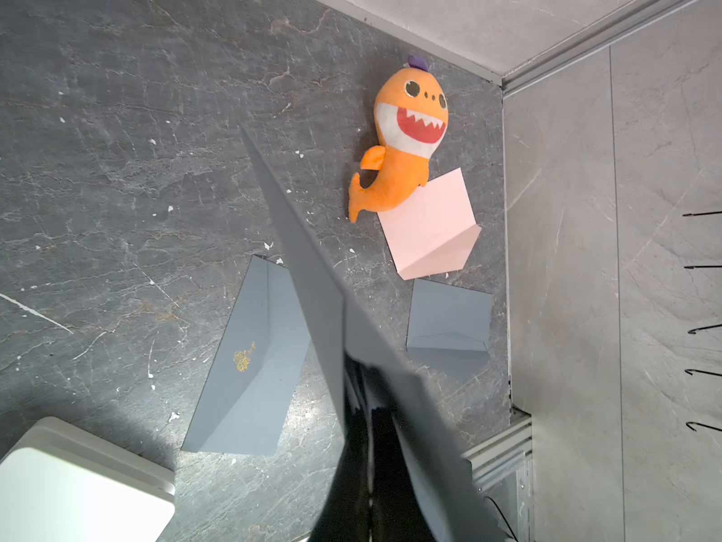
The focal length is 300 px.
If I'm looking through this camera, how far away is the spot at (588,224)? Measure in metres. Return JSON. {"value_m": 0.592}
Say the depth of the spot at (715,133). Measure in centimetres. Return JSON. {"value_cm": 43.5}
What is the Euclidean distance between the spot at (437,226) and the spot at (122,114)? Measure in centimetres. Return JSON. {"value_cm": 46.2}
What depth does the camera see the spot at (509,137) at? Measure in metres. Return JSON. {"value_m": 0.725}
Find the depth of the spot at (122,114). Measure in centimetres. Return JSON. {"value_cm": 32.1}
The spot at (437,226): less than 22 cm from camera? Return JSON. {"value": false}
